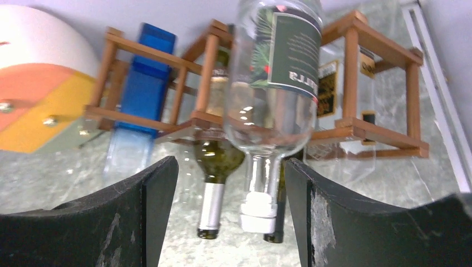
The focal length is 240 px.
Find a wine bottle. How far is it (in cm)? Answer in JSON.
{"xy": [274, 64], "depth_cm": 20.5}
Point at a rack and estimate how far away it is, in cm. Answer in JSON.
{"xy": [351, 130], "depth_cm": 21.3}
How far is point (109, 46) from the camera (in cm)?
32.7
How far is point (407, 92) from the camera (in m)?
0.283
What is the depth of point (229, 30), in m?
0.296
